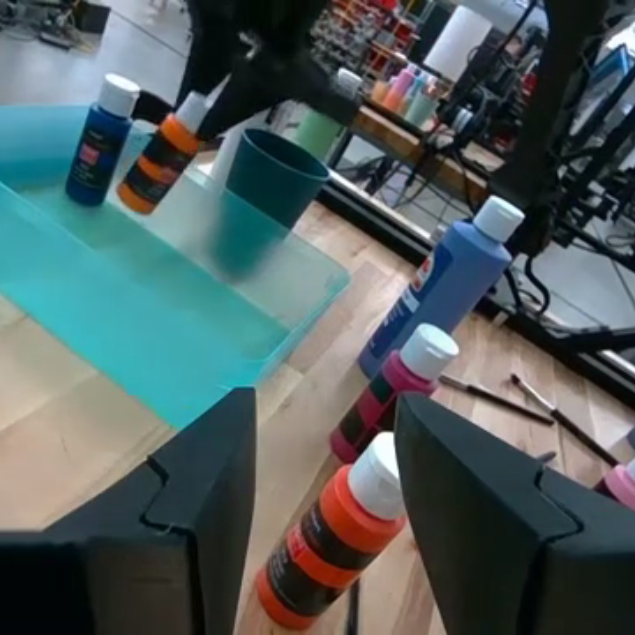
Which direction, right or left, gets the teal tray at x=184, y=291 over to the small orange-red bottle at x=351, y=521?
right
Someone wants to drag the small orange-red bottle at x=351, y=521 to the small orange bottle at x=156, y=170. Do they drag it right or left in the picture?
left
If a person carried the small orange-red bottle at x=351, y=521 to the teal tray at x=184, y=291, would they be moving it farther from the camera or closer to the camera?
farther
